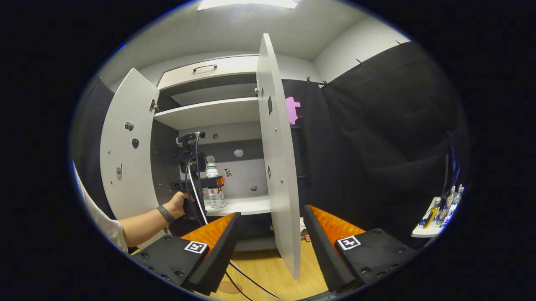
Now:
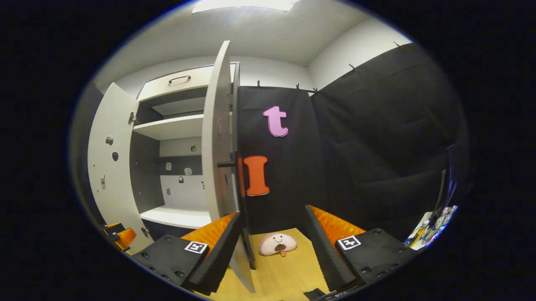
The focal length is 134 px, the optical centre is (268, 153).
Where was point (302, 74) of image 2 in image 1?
[308, 67]
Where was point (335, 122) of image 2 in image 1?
[345, 112]
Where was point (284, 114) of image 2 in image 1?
[299, 104]
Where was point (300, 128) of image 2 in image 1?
[313, 117]
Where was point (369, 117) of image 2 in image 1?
[377, 107]
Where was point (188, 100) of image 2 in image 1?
[212, 88]
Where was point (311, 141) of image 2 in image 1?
[325, 129]
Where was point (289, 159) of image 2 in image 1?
[306, 146]
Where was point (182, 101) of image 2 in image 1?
[206, 89]
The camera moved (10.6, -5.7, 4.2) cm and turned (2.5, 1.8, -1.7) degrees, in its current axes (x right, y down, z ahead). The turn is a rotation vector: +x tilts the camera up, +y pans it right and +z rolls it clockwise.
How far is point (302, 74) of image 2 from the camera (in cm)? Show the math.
In image 1: (308, 67)
Lens distortion: too large to triangulate
Depth by eye ≈ 173.7 cm
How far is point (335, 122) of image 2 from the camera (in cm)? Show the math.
In image 1: (345, 112)
Lens distortion: too large to triangulate
Depth by eye ≈ 97.2 cm
